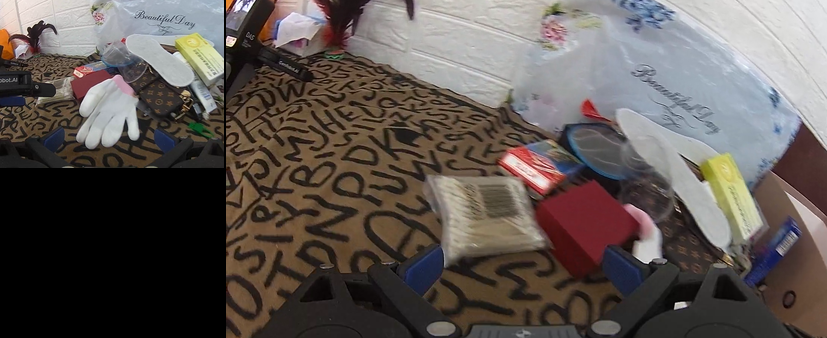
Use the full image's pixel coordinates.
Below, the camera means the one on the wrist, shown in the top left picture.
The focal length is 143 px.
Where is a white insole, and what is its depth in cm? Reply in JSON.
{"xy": [159, 64], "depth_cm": 25.4}
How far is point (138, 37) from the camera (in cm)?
34.3
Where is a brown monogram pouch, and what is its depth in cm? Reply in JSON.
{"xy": [159, 98], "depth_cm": 22.4}
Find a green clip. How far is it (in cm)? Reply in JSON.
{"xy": [200, 129], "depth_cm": 18.1}
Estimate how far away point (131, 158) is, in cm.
17.1
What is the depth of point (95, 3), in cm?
38.7
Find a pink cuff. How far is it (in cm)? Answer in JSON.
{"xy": [124, 85], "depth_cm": 26.3}
